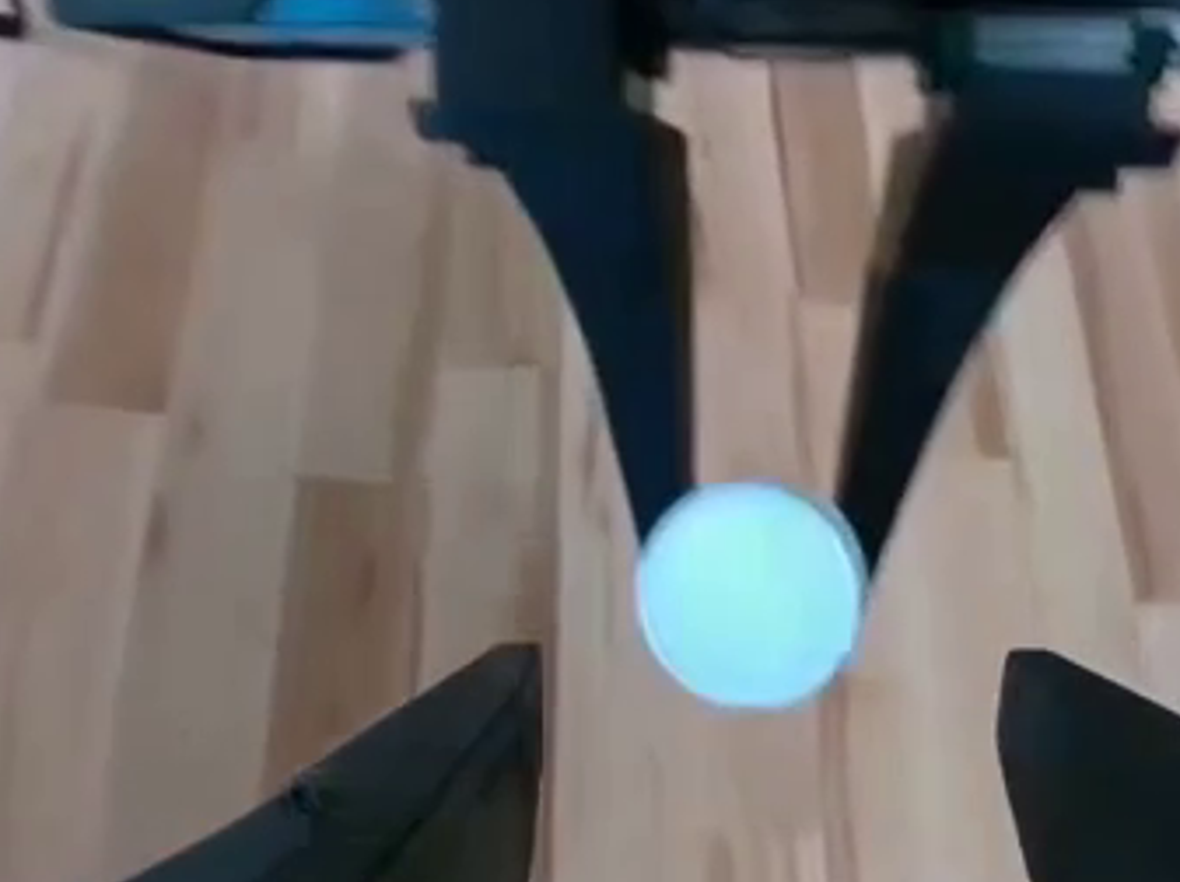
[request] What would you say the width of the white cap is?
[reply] The white cap: about 2.5cm.
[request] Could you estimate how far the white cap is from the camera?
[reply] I'd say 12.6cm.
